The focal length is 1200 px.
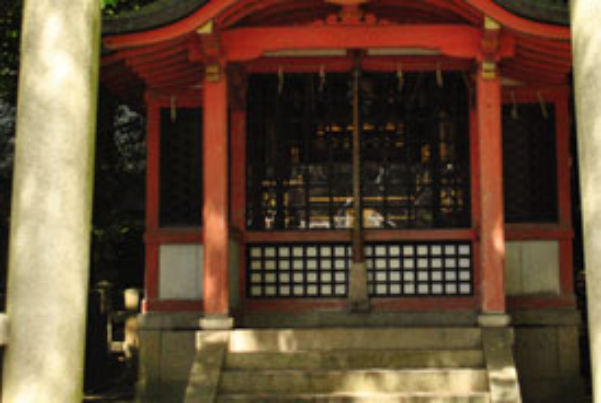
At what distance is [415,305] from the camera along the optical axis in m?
12.9

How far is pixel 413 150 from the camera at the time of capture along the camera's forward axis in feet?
43.2

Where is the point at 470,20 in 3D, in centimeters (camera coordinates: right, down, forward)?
(165, -175, 1151)

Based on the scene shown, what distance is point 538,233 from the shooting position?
41.9 feet

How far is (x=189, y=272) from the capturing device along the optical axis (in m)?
13.0

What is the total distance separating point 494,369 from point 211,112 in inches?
144

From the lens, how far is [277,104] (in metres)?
13.2

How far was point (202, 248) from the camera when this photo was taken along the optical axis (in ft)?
42.2

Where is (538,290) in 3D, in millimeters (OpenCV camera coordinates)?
(2521, 939, 12745)

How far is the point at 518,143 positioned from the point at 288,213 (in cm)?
265

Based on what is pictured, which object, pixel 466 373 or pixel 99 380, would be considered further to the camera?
pixel 99 380

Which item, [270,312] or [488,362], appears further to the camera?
[270,312]

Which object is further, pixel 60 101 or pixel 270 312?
pixel 270 312

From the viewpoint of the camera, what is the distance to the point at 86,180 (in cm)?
653

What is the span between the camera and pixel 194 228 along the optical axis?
1302 cm

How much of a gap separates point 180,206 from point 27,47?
270 inches

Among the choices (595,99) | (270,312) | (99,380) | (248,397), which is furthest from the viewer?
(99,380)

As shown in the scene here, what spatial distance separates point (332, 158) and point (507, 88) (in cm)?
207

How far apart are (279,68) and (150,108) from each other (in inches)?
63.2

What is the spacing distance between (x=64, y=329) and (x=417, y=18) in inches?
263

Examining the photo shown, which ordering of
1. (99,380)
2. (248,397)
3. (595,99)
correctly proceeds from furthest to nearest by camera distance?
(99,380)
(248,397)
(595,99)

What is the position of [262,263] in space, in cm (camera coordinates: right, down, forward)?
(-41, 67, 1315)

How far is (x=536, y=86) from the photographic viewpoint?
12.9 m
